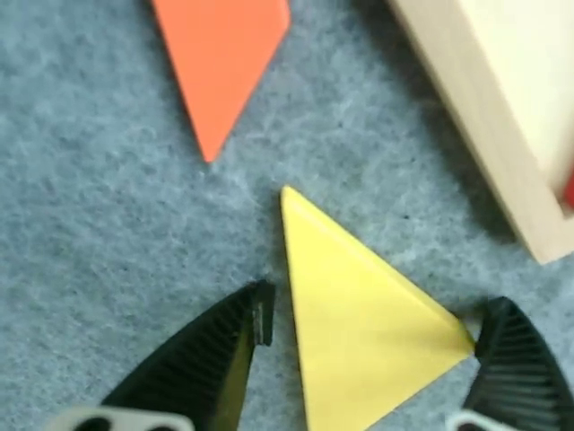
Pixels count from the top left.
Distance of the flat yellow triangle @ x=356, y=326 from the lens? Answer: In this image, the depth of the flat yellow triangle @ x=356, y=326 is roughly 10.8 cm.
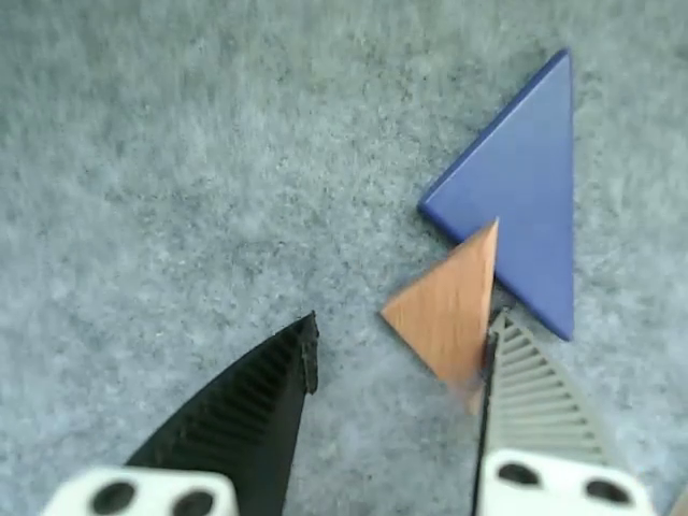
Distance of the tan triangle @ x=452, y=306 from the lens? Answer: In this image, the depth of the tan triangle @ x=452, y=306 is roughly 11.1 cm.
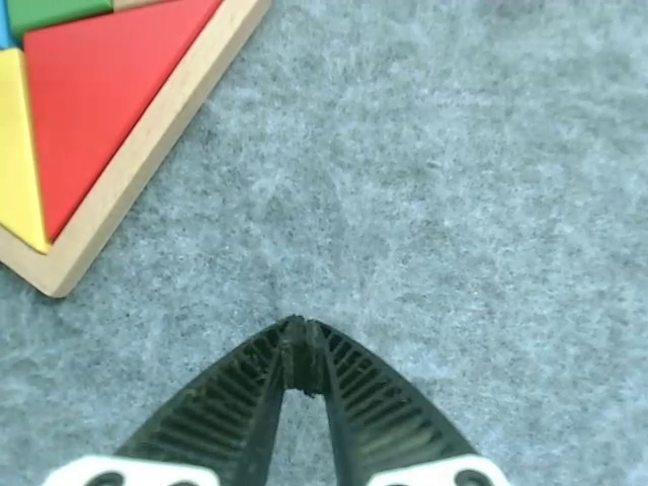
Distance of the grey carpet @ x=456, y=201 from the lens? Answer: In this image, the depth of the grey carpet @ x=456, y=201 is roughly 14.2 cm.
